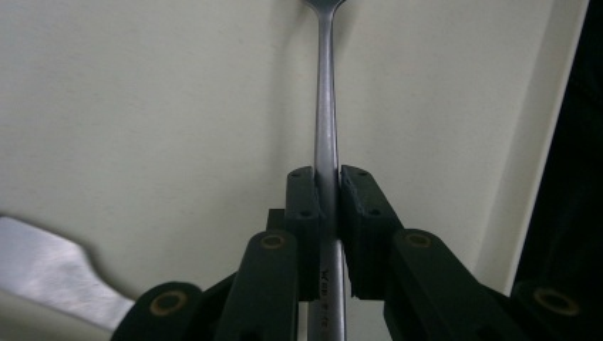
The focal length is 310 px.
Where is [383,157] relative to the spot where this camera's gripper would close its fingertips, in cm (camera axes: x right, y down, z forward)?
(2.8, -1.4, 3.0)

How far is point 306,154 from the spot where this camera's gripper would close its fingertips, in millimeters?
27

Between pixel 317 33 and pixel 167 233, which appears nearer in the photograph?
pixel 167 233

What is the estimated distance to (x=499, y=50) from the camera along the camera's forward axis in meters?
0.168

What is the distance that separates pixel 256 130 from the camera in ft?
0.429

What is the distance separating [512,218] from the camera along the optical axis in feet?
0.507

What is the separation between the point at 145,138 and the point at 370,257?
0.097 meters

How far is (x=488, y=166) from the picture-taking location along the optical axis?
0.158 m

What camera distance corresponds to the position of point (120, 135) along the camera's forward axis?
118 millimetres

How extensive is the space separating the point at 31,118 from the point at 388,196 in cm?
14.5

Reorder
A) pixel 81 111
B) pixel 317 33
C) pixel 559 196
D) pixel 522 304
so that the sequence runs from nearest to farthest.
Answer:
1. pixel 522 304
2. pixel 81 111
3. pixel 317 33
4. pixel 559 196

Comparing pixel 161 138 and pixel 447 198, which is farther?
pixel 447 198

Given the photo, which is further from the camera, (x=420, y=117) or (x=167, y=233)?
(x=420, y=117)

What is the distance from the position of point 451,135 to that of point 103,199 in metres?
0.157

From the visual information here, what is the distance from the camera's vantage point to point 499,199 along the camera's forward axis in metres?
0.156

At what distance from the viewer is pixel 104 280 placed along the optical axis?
109 millimetres

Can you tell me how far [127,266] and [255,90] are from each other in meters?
0.085

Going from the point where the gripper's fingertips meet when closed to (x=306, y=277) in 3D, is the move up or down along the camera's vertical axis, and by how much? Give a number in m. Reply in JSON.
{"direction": "down", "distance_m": 0.018}

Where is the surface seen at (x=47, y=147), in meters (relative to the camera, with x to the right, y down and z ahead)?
(-0.093, -0.009, 0.112)

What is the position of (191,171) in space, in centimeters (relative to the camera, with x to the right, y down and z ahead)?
(-4.4, 0.0, 12.2)

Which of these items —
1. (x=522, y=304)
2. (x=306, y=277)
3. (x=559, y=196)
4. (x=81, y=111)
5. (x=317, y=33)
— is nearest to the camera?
(x=522, y=304)

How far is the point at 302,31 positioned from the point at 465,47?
0.089 metres

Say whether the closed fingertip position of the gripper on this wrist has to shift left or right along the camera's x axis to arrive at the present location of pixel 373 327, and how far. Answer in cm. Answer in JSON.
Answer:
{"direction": "right", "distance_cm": 2.1}

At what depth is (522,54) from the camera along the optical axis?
171mm

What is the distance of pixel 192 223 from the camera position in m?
0.119

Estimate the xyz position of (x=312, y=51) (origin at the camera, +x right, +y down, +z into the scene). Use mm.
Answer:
(5, -55, 141)

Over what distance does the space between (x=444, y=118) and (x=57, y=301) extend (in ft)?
0.583
